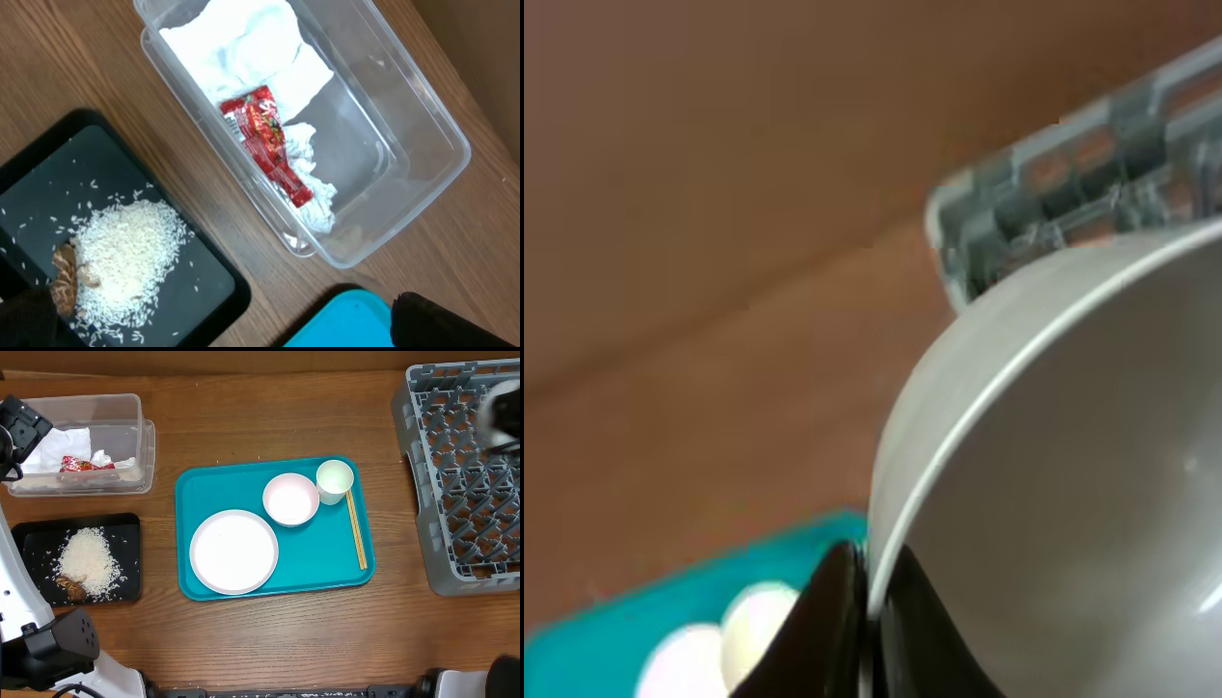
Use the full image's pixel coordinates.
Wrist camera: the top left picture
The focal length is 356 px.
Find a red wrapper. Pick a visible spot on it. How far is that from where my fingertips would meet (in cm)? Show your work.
Where the fingertips would meet: at (223, 307), depth ~ 9.5 cm
Red wrapper: at (267, 137), depth ~ 38.2 cm
Forward = object depth - fingertip depth = 38.2 - 9.5 = 28.7 cm
Right of the fingertips ~ 4.5 cm
Down from the fingertips ~ -8.0 cm
Straight-line distance = sqrt(forward**2 + right**2 + down**2) = sqrt(28.7**2 + 4.5**2 + (-8.0)**2) = 30.1 cm
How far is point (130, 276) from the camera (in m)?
0.385
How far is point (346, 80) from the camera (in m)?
0.433
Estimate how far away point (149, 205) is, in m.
0.393
